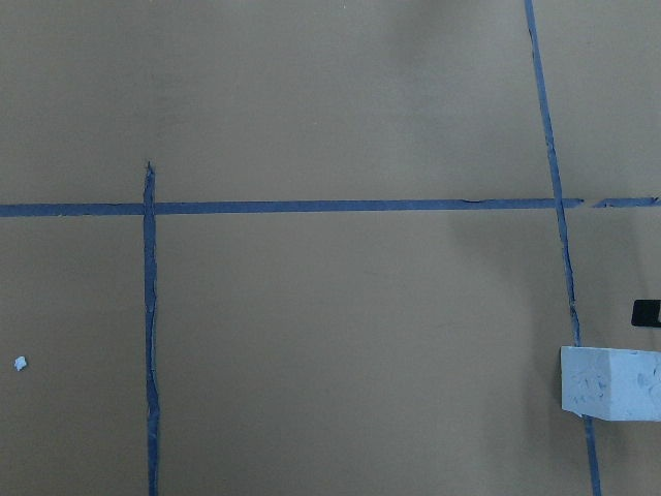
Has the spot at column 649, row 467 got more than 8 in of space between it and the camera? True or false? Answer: True
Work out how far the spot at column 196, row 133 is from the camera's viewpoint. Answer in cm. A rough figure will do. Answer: Approximately 42 cm
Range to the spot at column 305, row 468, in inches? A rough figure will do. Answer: Approximately 16 in
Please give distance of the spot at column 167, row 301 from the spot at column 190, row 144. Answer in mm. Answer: Approximately 137 mm
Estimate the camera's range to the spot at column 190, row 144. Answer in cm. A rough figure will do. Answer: Approximately 42 cm
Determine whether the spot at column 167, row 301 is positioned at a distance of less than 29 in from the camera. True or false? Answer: True
